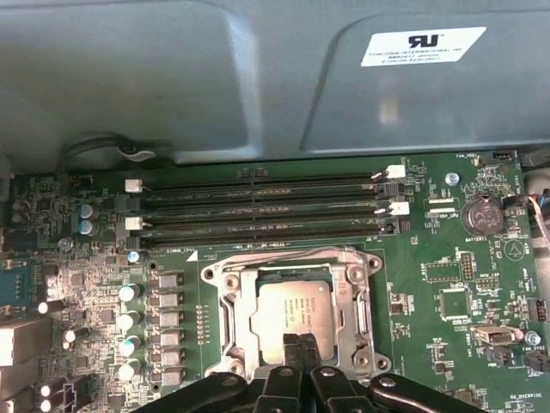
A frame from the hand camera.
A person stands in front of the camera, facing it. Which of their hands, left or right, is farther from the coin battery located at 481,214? right
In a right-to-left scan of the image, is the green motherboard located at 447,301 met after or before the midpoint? before
